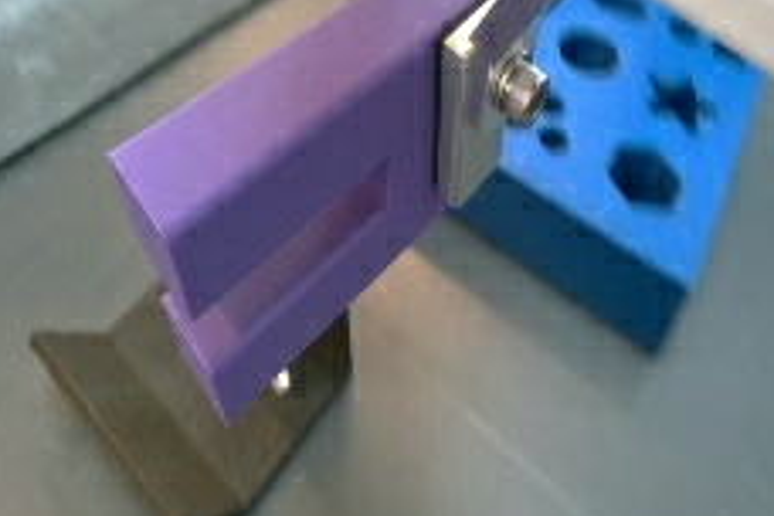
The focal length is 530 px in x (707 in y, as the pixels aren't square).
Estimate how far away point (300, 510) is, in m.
0.256
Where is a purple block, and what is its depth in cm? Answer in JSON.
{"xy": [266, 205], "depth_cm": 10.4}
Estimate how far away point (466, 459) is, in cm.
27.1
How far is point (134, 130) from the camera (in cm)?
39.5
